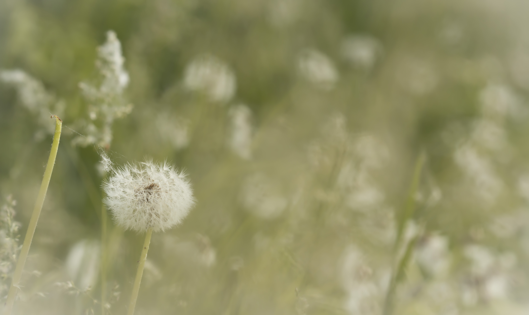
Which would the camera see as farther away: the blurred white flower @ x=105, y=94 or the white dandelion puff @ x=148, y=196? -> the blurred white flower
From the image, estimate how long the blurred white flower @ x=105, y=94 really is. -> roughly 69 mm
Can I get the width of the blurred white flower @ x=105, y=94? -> roughly 33 mm
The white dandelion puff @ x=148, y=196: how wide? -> roughly 42 mm
